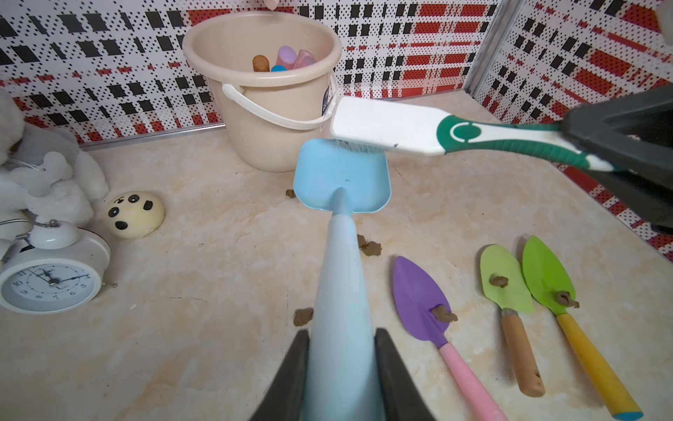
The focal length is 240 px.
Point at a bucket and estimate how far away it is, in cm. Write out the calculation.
Pixel: (255, 120)
Edge pixels: (219, 110), (340, 46)
Size in pixels = sqrt((340 - 219)**2 + (110 - 46)**2) = 137 px
Real size ~ 19.4 cm
Distance = focal length * real size / size in pixels = 240 * 19.4 / 137 = 34.0 cm
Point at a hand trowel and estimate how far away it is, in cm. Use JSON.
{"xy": [342, 175], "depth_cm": 17.3}
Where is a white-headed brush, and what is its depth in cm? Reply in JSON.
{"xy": [386, 125], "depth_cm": 17.6}
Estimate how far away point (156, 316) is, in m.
0.289
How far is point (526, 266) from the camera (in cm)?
35.8
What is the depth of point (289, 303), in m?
0.310
